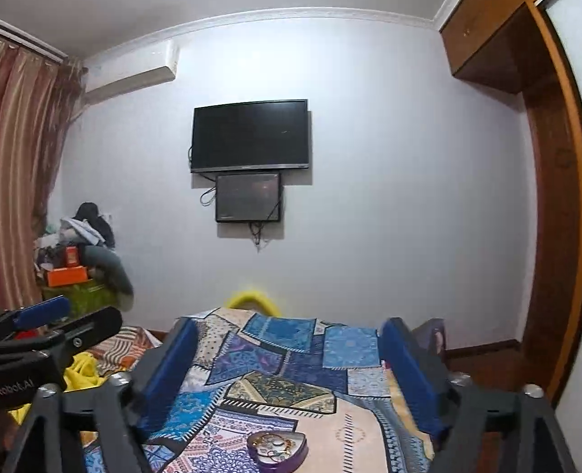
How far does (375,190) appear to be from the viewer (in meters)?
1.628

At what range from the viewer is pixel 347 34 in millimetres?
1579

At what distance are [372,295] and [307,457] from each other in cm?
139.6

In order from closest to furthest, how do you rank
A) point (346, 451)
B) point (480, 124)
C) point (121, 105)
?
point (346, 451), point (480, 124), point (121, 105)

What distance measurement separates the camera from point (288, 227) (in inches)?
65.91

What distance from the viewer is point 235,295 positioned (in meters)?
1.720

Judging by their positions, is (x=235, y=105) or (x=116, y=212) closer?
(x=235, y=105)

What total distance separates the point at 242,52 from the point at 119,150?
1.126 metres

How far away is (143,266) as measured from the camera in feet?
5.745

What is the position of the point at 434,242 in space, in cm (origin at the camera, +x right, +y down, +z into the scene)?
(90.8, 2.9, 161.9)

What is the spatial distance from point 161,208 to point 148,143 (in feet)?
1.604

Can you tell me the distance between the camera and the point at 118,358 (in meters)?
0.952

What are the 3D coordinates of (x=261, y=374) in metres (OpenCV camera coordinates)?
(-0.070, 0.332, 0.616)

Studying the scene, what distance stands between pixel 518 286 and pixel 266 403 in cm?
208.4

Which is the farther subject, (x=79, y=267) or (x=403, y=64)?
(x=403, y=64)

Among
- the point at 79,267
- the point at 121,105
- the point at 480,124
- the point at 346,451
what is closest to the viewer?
the point at 346,451

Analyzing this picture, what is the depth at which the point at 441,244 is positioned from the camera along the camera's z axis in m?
1.617

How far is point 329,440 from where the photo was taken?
15.55 inches

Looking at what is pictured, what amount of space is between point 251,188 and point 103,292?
1225 mm

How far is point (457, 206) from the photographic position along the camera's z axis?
1595mm

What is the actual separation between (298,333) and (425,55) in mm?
2005

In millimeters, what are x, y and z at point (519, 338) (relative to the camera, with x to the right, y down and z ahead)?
(1824, 777, 1557)
